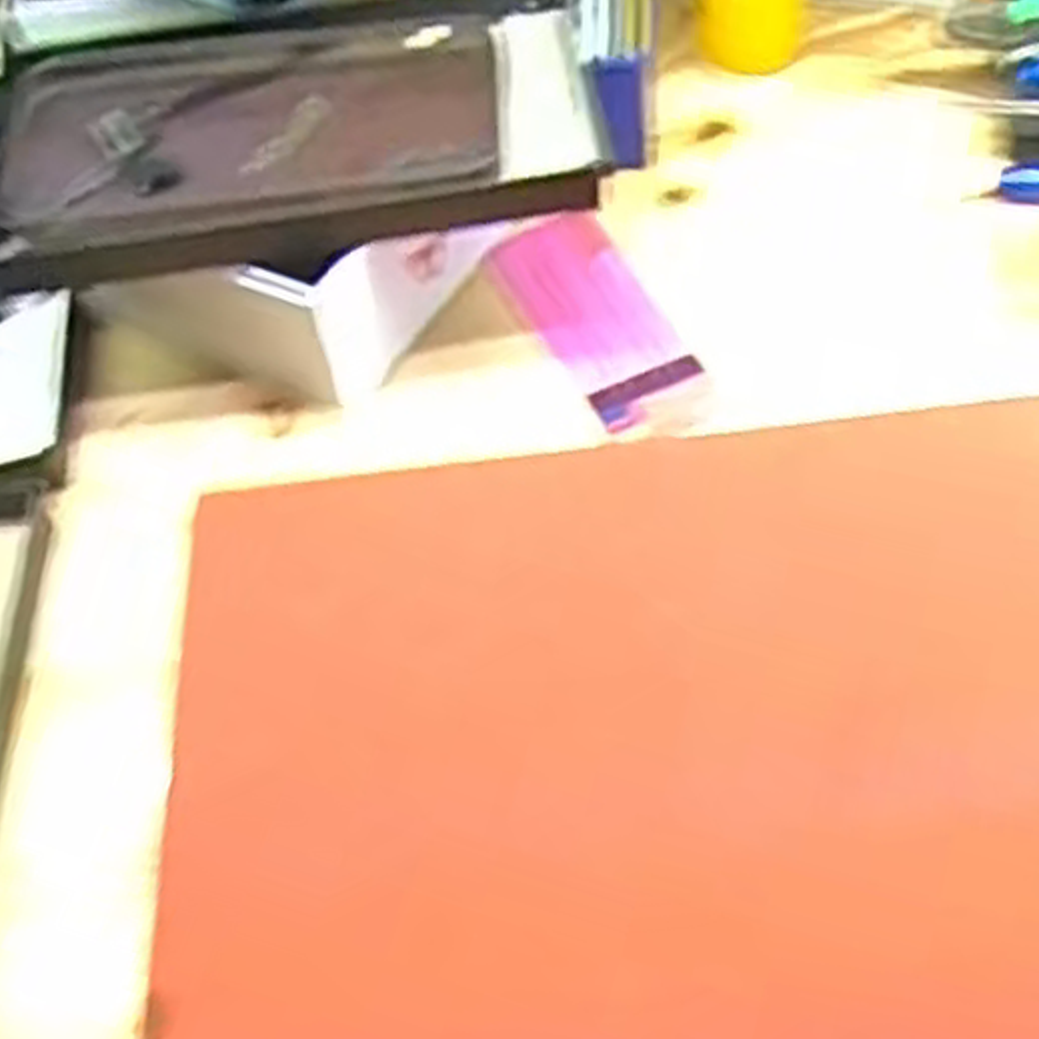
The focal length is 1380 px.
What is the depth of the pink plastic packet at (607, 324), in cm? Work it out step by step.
Opposite edges: (511, 234), (651, 424)
Real span ~ 7.4 cm
Span in pixels = sqrt((651 - 511)**2 + (424 - 234)**2) = 236 px
Distance = focal length * real span / span in pixels = 1380 * 7.4 / 236 = 43.3 cm
